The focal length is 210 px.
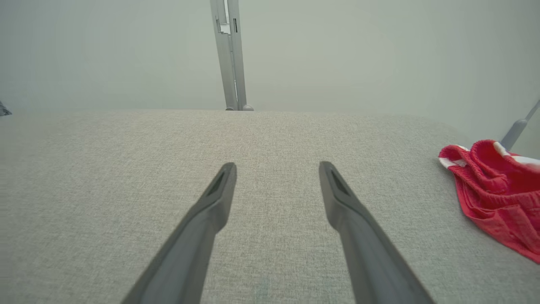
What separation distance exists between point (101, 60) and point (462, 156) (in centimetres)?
95.4

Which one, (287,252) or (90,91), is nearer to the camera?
(287,252)

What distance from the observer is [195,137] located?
1.058 feet

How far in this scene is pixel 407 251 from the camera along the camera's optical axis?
181mm

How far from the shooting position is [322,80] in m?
0.669

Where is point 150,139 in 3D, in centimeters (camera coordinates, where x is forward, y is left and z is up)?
(31.9, 18.2, 1.8)

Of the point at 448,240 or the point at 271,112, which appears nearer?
the point at 448,240

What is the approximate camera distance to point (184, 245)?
6.4cm

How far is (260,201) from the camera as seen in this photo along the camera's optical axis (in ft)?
0.727

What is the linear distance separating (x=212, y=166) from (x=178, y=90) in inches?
22.06

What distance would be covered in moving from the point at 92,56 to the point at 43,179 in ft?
2.049

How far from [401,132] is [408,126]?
0.140ft

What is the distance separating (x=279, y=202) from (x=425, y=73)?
682mm

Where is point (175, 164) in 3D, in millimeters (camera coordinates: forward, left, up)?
(267, 121, -17)

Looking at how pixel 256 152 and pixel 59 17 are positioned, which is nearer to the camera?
pixel 256 152

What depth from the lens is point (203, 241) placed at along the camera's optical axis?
0.069 m

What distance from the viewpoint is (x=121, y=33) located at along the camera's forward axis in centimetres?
62.0

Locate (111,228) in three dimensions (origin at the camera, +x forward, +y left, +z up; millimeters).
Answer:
(196, 152, -74)

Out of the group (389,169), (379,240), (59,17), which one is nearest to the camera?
(379,240)

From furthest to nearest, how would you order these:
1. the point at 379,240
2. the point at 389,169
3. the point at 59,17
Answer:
the point at 59,17, the point at 389,169, the point at 379,240

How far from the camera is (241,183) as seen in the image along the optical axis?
24.1cm

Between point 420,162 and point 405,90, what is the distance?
49.1 centimetres

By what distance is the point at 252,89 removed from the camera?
2.330 feet
